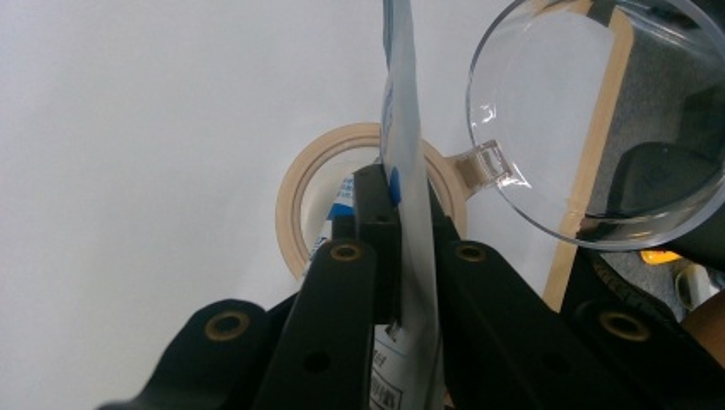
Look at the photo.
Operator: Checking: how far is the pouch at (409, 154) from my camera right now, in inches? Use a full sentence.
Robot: The pouch at (409, 154) appears at a camera distance of 3.6 in.
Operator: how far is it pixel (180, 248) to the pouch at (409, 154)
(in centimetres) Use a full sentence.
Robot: Taking depth into account, pixel (180, 248) and the pouch at (409, 154) are 18.7 cm apart.
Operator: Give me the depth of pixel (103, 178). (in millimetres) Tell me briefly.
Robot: Pixel (103, 178) sits 224 mm from the camera.
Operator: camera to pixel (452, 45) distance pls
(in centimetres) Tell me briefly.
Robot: Measured from the camera, pixel (452, 45) is 27.7 cm away.
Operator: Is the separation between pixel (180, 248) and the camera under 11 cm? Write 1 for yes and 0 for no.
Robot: 0
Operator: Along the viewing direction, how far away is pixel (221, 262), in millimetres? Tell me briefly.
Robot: The distance from the camera to pixel (221, 262) is 229 mm.
